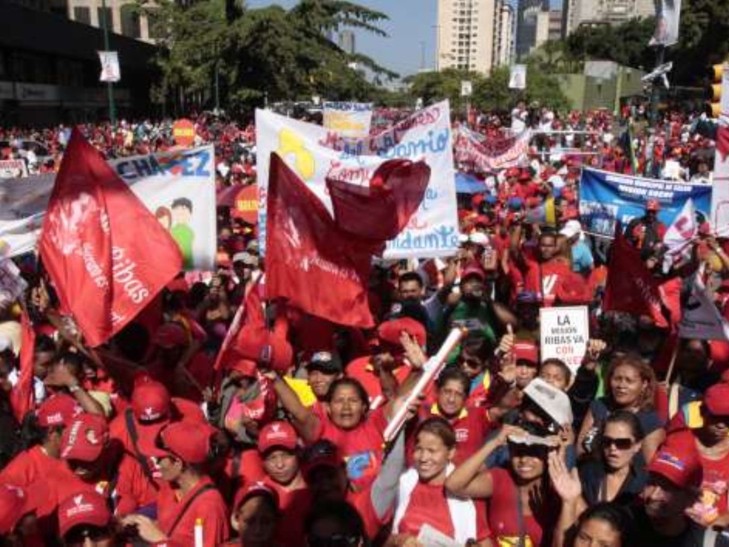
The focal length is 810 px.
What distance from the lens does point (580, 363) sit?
5.39 metres

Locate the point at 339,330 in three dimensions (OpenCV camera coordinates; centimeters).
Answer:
(-17, 40, 568)

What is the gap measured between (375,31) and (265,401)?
121 feet

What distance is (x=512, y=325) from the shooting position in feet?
19.2

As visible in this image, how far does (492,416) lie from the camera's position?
4470mm

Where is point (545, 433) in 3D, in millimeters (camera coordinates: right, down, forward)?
(831, 733, 3668)

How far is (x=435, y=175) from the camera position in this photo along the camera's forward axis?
6748 mm

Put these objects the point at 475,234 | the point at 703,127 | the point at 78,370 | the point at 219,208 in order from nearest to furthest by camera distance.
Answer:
1. the point at 78,370
2. the point at 475,234
3. the point at 219,208
4. the point at 703,127

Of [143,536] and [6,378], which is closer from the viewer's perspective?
[143,536]

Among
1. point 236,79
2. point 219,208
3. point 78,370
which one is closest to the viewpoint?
point 78,370

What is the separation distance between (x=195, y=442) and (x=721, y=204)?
3612 mm

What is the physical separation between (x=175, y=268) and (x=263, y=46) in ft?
109

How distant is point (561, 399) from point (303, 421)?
50.3 inches

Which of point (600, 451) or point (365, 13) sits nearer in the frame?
point (600, 451)

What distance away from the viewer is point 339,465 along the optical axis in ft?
12.7

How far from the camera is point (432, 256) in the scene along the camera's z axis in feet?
21.7

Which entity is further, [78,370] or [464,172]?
[464,172]

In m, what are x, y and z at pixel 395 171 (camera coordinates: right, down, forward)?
(0.22, -0.73, 5.75)

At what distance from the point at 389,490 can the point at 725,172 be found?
321 centimetres

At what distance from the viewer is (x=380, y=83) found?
46.7 m

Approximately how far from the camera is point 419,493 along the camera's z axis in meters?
3.48

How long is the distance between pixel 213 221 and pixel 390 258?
155 cm

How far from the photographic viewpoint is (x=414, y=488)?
350 cm
